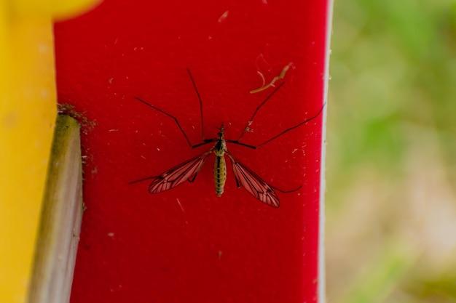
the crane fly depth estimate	21.4 centimeters
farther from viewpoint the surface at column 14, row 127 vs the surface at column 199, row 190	The surface at column 199, row 190
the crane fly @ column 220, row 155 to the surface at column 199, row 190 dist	0.8 centimeters
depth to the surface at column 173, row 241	21.1 centimeters
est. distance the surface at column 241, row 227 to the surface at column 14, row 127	5.1 centimeters
